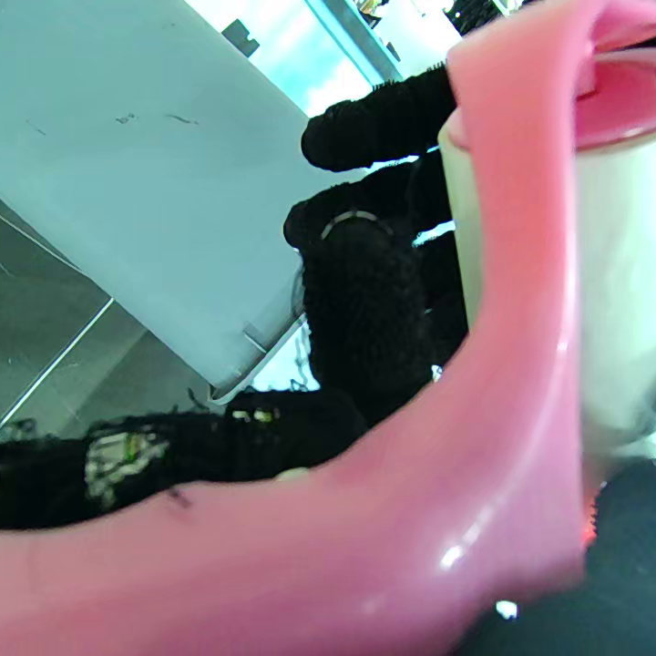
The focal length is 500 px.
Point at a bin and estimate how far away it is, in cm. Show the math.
Position in the image: (119, 182)
Endpoints: (54, 248), (229, 43)
Size in pixels = sqrt((229 - 54)**2 + (248 - 43)**2) = 270 px
Physical size ~ 15.6 cm
Depth = focal length * physical size / size in pixels = 500 * 15.6 / 270 = 28.9 cm
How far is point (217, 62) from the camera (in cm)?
27.8
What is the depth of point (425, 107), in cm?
14.5
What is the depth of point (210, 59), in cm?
27.7
